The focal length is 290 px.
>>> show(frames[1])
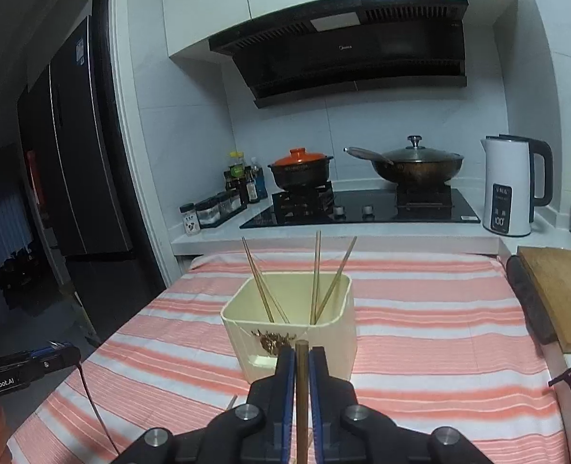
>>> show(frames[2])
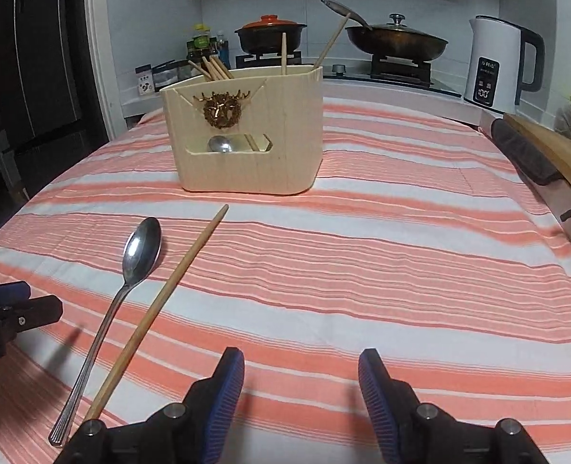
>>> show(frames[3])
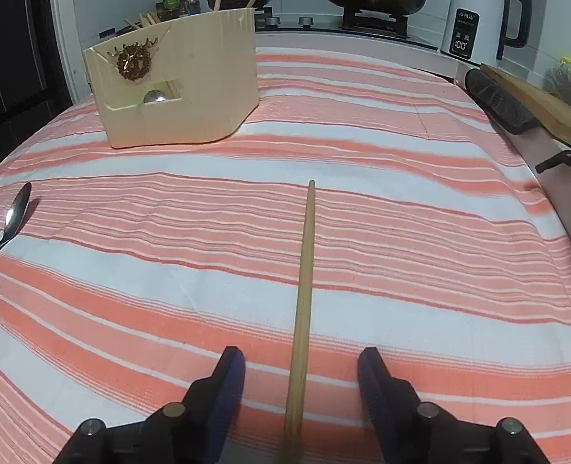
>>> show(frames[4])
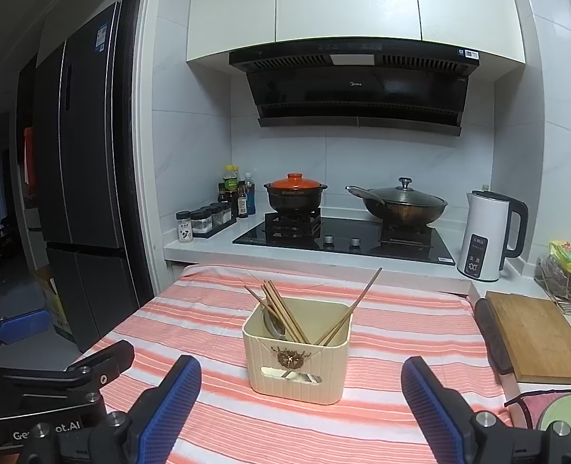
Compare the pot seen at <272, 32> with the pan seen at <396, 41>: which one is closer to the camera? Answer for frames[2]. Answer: pan
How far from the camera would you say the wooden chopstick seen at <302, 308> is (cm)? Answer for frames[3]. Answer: 13.4
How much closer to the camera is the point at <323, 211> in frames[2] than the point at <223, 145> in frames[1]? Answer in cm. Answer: 105.4
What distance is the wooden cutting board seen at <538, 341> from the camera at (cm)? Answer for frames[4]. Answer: 37.8
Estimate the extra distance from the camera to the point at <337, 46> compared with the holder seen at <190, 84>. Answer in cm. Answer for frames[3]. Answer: 30.8
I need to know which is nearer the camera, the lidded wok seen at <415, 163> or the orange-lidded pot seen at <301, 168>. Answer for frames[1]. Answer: lidded wok
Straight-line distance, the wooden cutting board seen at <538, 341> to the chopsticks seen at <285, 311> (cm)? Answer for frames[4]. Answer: 50.7
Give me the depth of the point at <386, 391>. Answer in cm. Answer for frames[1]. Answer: 33.0
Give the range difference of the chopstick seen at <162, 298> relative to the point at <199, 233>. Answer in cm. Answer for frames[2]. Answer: -6.5
